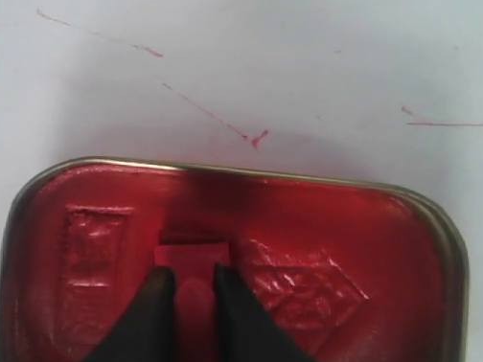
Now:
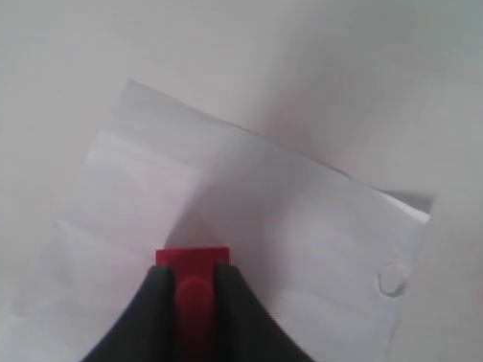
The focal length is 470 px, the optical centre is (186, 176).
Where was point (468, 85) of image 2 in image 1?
out of view
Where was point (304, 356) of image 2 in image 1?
on the gripper
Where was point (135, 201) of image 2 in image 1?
out of view
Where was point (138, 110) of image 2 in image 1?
out of view
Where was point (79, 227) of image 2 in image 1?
out of view
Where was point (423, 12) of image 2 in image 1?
out of view
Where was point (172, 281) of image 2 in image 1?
on the gripper
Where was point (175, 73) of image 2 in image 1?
out of view
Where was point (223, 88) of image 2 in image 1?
out of view
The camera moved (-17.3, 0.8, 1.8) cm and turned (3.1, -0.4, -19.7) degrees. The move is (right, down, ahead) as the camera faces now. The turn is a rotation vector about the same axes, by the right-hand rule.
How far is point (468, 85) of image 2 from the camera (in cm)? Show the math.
Match in image 1: out of view, so can't triangulate
Depth: about 14.4 cm
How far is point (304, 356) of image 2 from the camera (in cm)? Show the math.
Match in image 1: it moves with the camera, so can't triangulate
Depth: about 7.8 cm
